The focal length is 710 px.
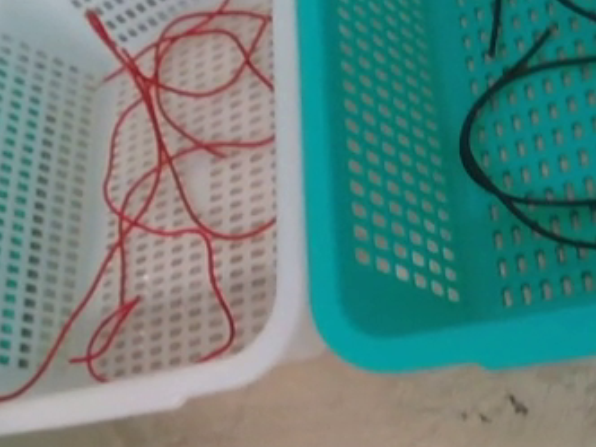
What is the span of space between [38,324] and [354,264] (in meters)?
0.265

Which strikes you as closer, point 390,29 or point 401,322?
point 401,322

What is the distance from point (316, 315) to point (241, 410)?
0.151 m

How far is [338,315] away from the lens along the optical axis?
10.55 inches

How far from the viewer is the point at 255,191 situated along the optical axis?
44.7 centimetres

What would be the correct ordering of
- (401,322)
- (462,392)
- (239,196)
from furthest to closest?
(239,196)
(462,392)
(401,322)

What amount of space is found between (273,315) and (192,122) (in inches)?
9.86

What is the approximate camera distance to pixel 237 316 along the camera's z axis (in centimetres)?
41.8

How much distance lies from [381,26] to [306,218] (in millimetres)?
136

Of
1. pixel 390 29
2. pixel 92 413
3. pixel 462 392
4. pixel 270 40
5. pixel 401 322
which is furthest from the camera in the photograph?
pixel 270 40

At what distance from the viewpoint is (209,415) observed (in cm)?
41.1

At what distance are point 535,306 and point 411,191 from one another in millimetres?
78

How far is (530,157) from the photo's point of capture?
0.363 metres

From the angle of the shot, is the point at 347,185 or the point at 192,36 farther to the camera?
the point at 192,36

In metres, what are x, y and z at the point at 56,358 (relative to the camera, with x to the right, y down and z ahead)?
(-0.161, 0.090, 0.457)

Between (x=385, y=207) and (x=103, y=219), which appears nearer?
(x=385, y=207)

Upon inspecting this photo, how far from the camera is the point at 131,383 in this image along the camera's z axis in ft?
1.015

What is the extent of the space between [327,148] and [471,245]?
0.103 metres

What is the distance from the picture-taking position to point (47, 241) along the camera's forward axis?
0.485 m

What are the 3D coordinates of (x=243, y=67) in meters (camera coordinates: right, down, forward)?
(-0.038, -0.106, 0.489)

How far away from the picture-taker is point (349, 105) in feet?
1.071

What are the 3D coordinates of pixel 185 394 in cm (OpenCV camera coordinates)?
(-4.8, 7.3, 29.5)

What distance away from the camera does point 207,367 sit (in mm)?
291
